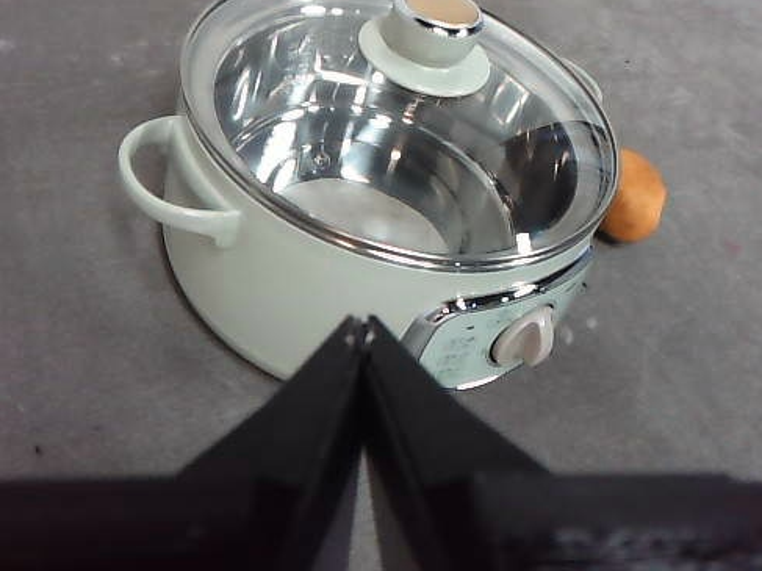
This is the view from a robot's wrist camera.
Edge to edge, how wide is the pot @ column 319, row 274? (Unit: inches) I'd say 9.0 inches.
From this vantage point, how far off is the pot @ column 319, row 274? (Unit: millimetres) That's 313 millimetres.
